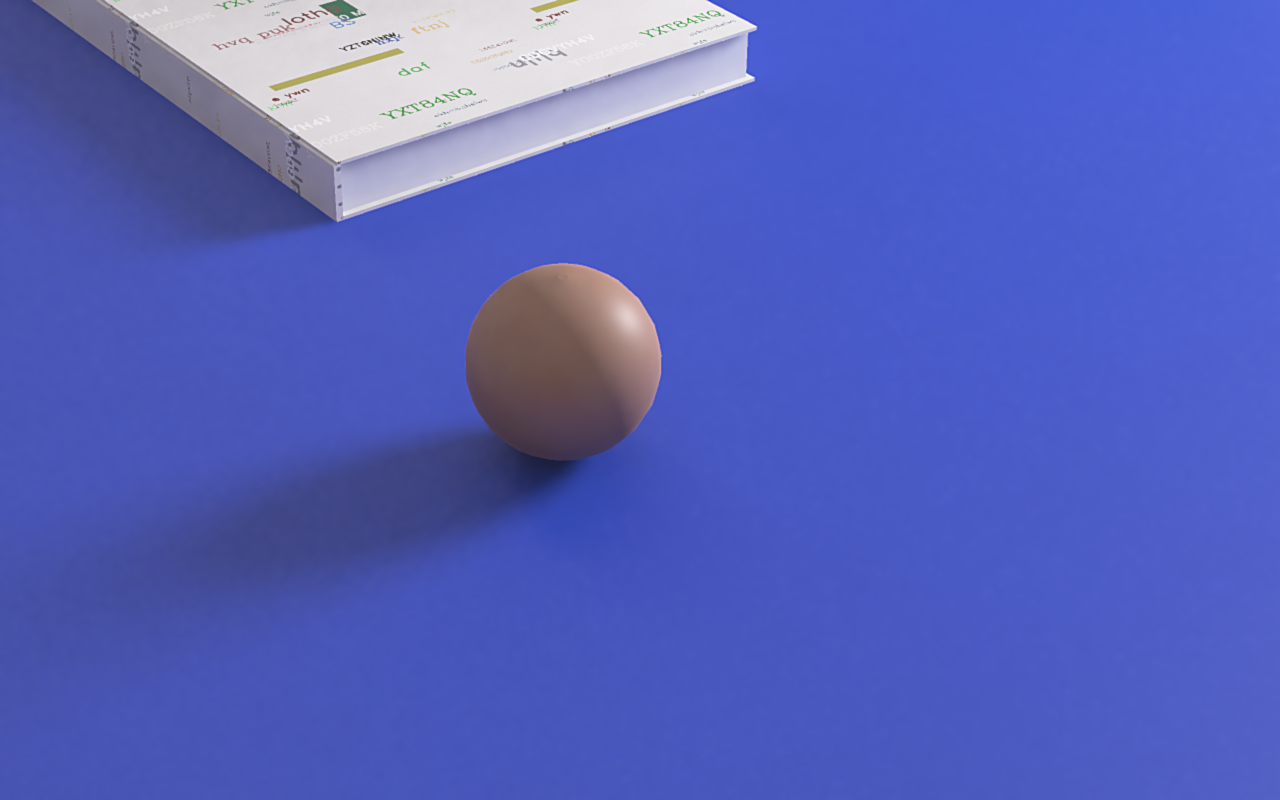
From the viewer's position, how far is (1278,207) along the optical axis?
64.2 cm

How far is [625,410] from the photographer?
51.9 cm

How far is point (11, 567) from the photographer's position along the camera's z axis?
50.2 centimetres

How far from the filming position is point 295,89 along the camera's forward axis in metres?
0.653

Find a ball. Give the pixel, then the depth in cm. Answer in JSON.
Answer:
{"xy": [562, 362], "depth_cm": 51.1}

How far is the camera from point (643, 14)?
69.8 centimetres

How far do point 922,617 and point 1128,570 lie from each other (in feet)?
0.156

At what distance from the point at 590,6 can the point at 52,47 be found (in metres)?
0.158

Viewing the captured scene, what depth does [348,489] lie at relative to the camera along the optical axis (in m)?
0.528

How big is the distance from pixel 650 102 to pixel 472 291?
0.358 ft

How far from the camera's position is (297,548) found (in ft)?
1.672

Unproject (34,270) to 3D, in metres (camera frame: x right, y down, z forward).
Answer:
(-0.150, -0.032, 0.604)

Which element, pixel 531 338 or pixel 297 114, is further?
pixel 297 114

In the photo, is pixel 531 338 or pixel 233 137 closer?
pixel 531 338

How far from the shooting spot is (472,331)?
526mm

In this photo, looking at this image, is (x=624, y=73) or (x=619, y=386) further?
(x=624, y=73)

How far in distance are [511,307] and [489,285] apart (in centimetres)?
8.5

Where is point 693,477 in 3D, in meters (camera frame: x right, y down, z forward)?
(0.012, 0.017, 0.534)
